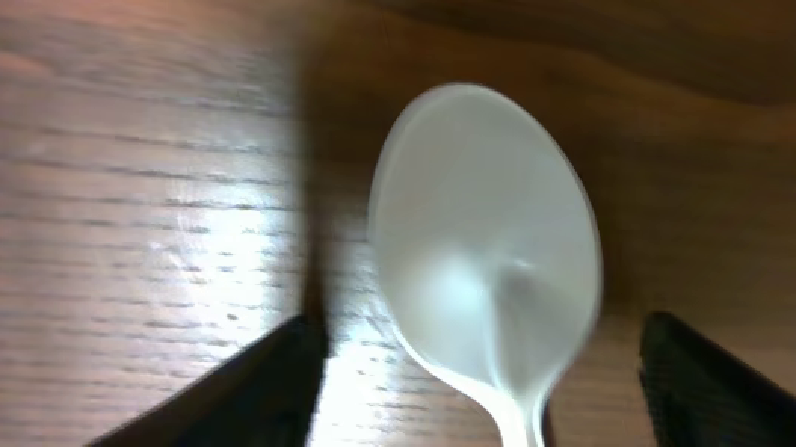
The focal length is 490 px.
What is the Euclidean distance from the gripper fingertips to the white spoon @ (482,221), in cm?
2.8 centimetres
